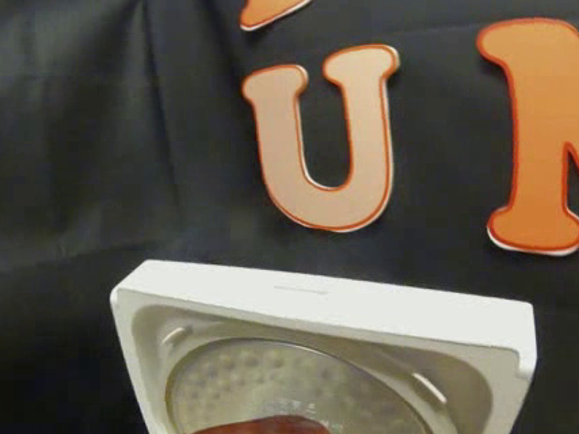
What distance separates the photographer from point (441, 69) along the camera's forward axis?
1.717ft

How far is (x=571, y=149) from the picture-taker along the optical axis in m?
0.428

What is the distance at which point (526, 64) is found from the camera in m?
0.447

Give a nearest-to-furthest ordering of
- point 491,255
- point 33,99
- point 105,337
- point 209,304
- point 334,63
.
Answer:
point 209,304 < point 491,255 < point 334,63 < point 33,99 < point 105,337

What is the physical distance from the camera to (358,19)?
58.7cm

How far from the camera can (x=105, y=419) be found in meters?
0.900

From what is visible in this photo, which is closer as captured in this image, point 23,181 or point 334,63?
point 334,63

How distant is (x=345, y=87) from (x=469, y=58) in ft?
0.647

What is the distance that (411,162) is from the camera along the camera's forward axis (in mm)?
574

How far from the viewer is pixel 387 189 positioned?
60.3 centimetres

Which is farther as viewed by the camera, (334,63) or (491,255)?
(334,63)

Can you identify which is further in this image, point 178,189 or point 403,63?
point 178,189

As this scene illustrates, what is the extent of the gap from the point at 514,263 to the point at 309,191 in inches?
13.39

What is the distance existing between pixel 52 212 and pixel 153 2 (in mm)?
596

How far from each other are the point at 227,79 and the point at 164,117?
0.671 feet

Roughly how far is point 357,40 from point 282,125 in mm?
207

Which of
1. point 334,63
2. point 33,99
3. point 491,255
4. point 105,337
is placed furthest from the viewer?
point 105,337

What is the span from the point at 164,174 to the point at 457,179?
0.635 m

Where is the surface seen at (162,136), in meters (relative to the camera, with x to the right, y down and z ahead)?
(-0.281, -0.211, 0.940)

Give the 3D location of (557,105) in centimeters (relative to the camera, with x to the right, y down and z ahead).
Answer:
(32.4, -15.3, 43.2)

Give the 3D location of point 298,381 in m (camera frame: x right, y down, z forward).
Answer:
(0.007, 0.091, 0.200)

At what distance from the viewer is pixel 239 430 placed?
0.285 ft

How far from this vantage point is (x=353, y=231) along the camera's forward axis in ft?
2.142
